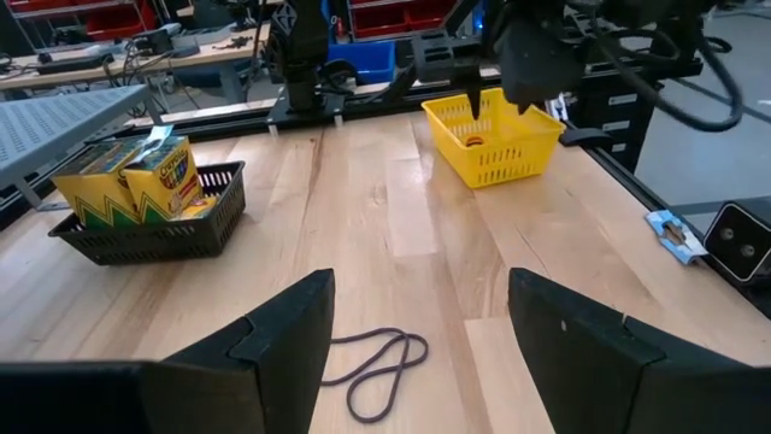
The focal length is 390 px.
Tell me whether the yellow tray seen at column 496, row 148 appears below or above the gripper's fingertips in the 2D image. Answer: Above
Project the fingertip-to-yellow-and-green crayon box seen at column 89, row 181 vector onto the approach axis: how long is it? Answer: Approx. 23.2 cm
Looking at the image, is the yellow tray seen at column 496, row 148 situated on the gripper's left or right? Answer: Right
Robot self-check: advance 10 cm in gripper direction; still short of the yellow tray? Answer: Yes
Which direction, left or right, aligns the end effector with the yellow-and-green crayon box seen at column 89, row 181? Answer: Left
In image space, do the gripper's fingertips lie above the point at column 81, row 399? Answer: Yes
